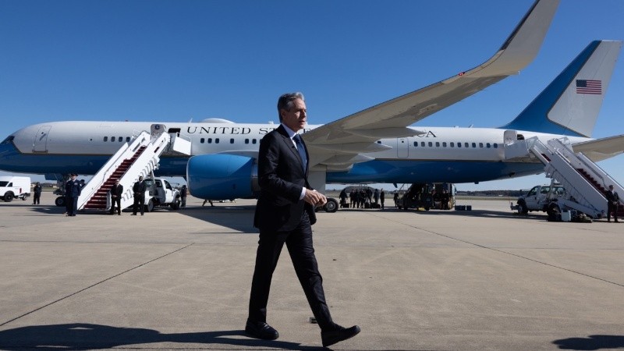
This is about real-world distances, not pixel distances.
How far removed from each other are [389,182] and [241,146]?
24.3 feet

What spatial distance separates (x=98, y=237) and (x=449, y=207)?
22641mm

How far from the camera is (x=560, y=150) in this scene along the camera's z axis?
20438 mm

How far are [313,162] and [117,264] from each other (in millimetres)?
11533

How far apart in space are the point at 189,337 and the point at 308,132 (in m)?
12.3

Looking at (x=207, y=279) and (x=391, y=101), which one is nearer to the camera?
(x=207, y=279)

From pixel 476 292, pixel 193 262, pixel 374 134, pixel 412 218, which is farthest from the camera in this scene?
pixel 412 218

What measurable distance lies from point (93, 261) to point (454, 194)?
26748 millimetres

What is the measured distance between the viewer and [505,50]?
8344 mm

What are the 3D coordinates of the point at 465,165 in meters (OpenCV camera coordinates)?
(7.54, -0.48, 21.73)

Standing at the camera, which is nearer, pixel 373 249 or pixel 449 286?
pixel 449 286

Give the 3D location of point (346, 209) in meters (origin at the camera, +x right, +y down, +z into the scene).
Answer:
(1.99, 1.95, 25.36)

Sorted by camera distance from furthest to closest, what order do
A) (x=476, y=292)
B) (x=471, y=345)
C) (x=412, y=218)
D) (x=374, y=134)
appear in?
(x=412, y=218) → (x=374, y=134) → (x=476, y=292) → (x=471, y=345)

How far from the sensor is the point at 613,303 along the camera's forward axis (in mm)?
4094

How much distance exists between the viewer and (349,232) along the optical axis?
34.2 feet

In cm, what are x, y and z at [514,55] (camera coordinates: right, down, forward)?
(386, -228, 842)

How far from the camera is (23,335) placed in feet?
9.57

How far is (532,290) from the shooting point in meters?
4.57

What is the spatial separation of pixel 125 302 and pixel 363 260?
11.2ft

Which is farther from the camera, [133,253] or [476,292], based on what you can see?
[133,253]

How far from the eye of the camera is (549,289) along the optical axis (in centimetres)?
461

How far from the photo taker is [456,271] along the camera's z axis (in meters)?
5.61

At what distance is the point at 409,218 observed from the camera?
1645 cm
